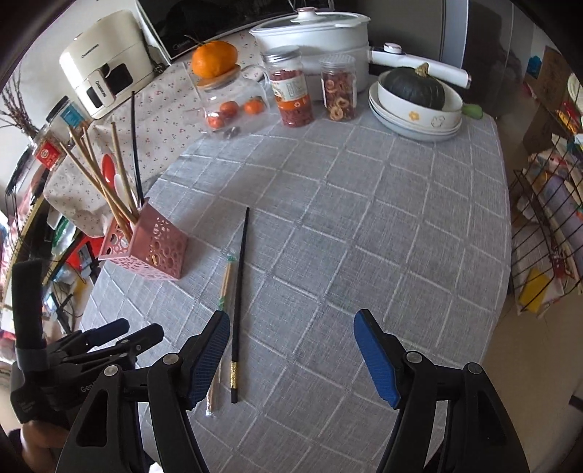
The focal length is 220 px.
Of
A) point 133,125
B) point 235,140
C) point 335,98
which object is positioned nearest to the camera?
point 133,125

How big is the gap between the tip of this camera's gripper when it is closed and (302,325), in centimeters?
11.0

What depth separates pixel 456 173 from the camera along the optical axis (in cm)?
25.9

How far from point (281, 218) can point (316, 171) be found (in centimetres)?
8.9

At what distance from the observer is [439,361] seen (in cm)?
18.5

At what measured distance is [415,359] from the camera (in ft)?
0.232

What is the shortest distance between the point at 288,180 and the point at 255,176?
5.3cm

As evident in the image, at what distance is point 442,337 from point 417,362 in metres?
0.178

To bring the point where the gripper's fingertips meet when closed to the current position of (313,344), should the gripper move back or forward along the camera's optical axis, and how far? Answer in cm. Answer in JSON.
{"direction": "forward", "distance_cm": 9.4}

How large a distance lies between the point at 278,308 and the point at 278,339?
3.4 cm

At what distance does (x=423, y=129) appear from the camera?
25.7 centimetres

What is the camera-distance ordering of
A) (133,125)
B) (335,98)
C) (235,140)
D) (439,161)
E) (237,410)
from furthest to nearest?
(235,140) > (335,98) > (439,161) > (237,410) > (133,125)

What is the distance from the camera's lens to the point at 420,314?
21.0cm

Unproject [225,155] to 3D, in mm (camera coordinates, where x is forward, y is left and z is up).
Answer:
(359, 120, 179)

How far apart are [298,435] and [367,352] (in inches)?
7.04

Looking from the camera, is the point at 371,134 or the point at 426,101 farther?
the point at 371,134

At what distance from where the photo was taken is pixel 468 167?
0.258m

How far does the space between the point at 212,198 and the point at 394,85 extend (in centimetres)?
33.3

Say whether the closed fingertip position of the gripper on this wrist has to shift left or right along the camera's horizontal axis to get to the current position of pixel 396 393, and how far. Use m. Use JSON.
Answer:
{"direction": "right", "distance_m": 0.034}

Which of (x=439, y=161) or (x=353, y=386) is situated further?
(x=439, y=161)

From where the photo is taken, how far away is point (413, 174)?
27.3cm

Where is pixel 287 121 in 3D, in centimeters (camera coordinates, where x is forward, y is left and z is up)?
(34.7, 1.0, 23.8)

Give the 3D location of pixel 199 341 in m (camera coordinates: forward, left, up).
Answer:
(0.084, 0.039, -0.036)

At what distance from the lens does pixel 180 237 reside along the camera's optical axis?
0.288 meters

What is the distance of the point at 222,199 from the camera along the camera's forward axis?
0.320 m

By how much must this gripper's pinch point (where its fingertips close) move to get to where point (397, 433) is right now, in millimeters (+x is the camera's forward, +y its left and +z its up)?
(-86, -28, -13)

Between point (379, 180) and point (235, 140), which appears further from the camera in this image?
point (235, 140)
